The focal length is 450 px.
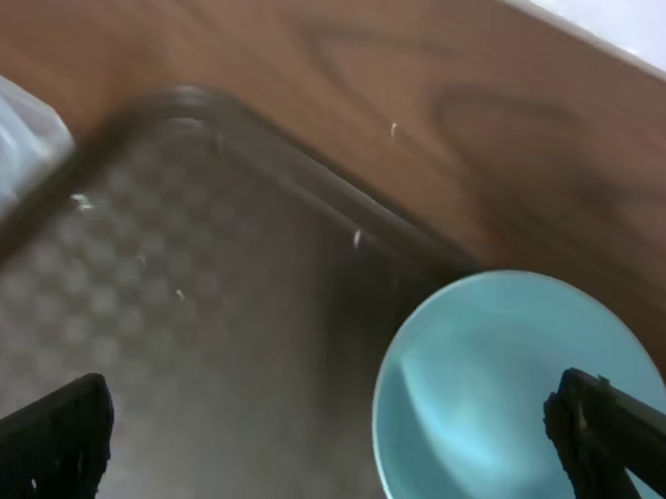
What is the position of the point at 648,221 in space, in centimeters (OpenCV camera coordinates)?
(18.3, -1.7, 26.3)

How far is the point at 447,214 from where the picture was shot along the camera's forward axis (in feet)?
0.824

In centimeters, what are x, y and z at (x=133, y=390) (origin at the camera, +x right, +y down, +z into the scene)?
(-9.2, 6.5, 20.6)

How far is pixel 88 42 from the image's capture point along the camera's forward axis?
26.2 cm

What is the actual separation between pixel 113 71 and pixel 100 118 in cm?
3.3

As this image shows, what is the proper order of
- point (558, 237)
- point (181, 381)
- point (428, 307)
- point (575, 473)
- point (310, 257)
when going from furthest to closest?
point (558, 237), point (310, 257), point (181, 381), point (428, 307), point (575, 473)

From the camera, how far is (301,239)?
237 mm

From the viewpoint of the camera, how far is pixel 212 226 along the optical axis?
0.766ft

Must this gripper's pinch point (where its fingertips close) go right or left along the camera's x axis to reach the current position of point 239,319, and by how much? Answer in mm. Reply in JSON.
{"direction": "left", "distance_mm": 44}

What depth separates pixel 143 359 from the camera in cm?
21.1

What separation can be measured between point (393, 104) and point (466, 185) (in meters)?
0.065

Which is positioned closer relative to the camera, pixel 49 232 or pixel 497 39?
pixel 49 232

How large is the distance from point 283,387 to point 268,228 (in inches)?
3.19

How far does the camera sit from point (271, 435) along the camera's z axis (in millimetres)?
206

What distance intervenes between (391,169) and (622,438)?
19.7 centimetres

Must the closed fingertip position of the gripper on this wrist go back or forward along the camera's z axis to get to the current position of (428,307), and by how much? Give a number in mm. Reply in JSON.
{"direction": "forward", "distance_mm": 89}

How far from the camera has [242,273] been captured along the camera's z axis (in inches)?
8.97

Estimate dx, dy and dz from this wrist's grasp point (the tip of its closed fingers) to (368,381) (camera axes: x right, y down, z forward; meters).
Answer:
(0.019, 0.030, 0.123)

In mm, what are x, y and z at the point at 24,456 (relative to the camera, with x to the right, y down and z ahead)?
(-48, 32, 68)

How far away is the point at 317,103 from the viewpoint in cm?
26.5

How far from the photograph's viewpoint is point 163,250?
0.746ft

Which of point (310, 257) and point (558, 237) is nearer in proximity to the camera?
point (310, 257)

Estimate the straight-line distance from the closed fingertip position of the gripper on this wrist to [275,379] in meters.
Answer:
0.125

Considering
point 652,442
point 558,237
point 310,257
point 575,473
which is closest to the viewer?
point 652,442

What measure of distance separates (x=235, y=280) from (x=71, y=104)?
0.140 m

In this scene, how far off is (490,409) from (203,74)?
0.240 meters

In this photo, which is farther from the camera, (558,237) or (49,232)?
(558,237)
